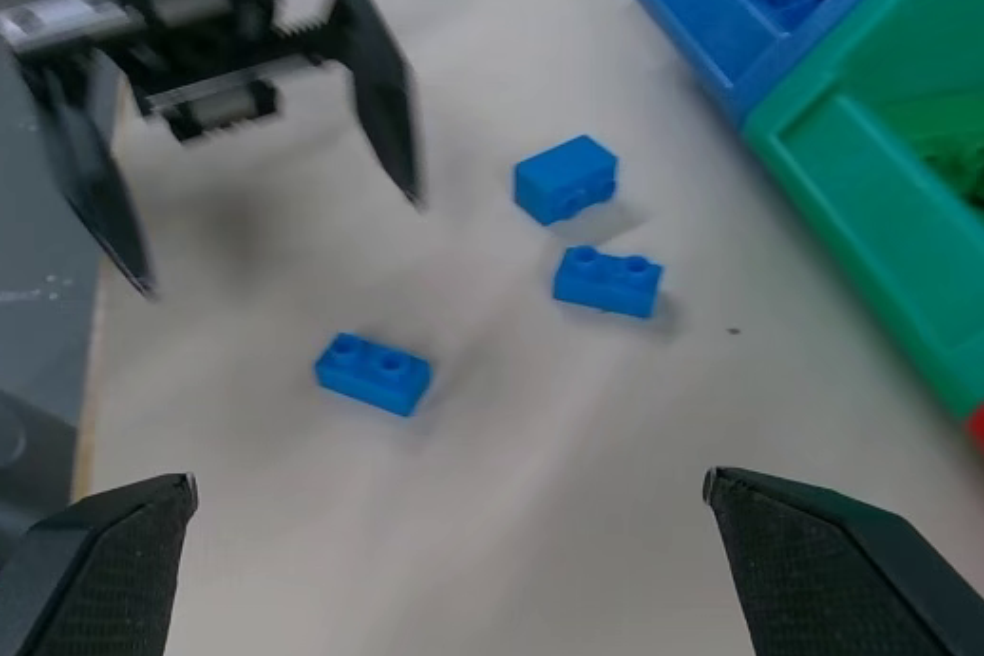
### If the small blue brick @ (591,278) is tapped gently on its right side as the camera sees it, so it shifts a bit, are the green block @ (967,269) and the small blue brick @ (591,278) further apart or closer together afterwards? Return JSON.
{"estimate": "further apart"}

### A horizontal scan of the image sees the small blue block @ (570,177) before the green block @ (967,269). At which edge, left or right, does the scan finish? Return JSON.
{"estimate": "right"}

